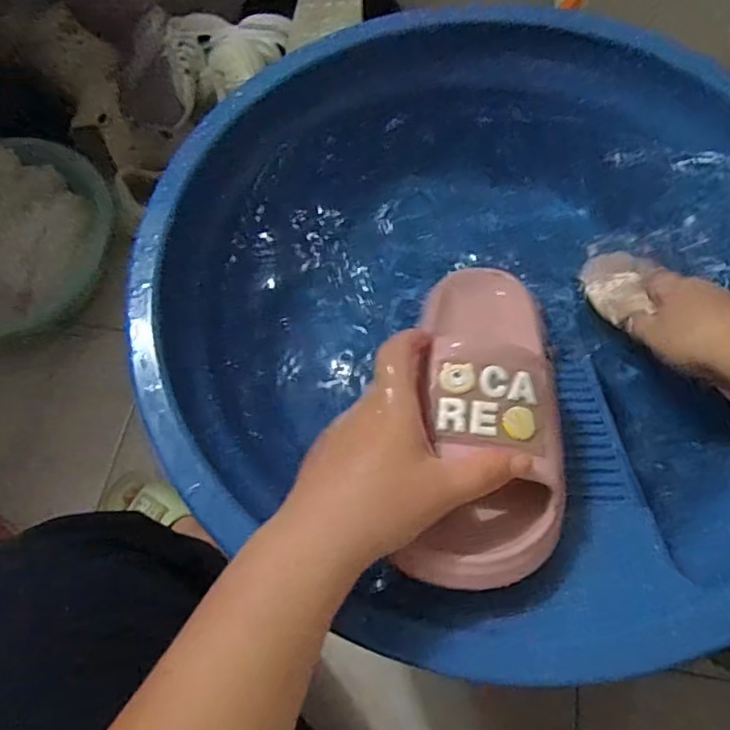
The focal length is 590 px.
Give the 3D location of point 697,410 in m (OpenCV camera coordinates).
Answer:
(0.241, 0.033, 0.428)

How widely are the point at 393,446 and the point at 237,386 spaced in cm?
17.1

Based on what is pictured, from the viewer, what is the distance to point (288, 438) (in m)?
0.420

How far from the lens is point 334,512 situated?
0.876 ft

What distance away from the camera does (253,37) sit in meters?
0.916

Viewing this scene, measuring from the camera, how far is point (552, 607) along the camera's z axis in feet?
1.037

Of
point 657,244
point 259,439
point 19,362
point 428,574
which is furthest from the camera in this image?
point 19,362

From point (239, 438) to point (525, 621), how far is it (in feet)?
0.669

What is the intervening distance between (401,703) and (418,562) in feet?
1.538

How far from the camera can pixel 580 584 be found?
1.059ft

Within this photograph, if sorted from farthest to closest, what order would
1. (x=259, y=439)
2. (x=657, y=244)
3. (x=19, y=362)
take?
(x=19, y=362) > (x=657, y=244) > (x=259, y=439)

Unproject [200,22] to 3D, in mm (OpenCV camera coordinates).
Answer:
(-263, -550, 940)

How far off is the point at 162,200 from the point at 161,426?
6.91 inches

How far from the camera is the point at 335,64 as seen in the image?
1.626 ft

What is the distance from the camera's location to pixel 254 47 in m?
0.901

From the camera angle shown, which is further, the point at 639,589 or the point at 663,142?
the point at 663,142

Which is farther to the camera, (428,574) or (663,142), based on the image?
(663,142)

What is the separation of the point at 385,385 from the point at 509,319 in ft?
0.519

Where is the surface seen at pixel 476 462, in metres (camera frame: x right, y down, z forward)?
(0.054, 0.048, 0.288)

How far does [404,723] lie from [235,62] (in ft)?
2.994

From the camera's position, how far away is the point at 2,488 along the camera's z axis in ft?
2.777

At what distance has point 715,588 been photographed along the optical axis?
1.027ft

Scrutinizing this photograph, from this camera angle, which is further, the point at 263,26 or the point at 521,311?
the point at 263,26
